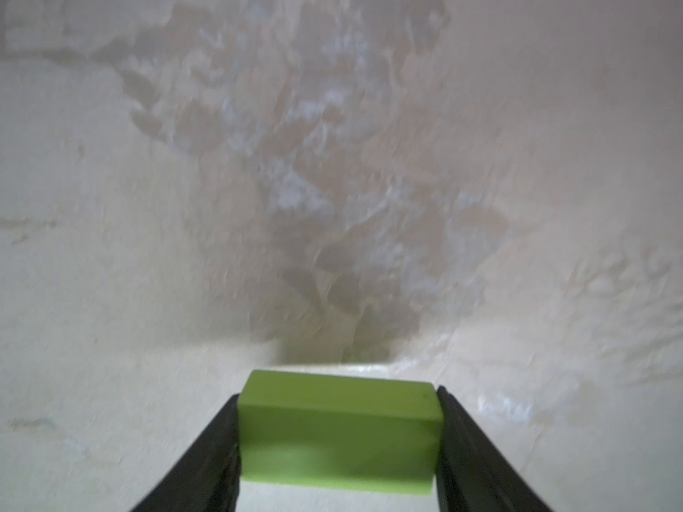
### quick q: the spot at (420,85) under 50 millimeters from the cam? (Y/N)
N

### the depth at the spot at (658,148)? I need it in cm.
12.5 centimeters

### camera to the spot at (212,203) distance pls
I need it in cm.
11.4 centimeters

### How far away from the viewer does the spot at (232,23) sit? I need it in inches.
4.2 inches

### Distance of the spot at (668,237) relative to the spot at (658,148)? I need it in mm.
37 millimeters

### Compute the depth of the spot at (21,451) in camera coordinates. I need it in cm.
12.1 centimeters

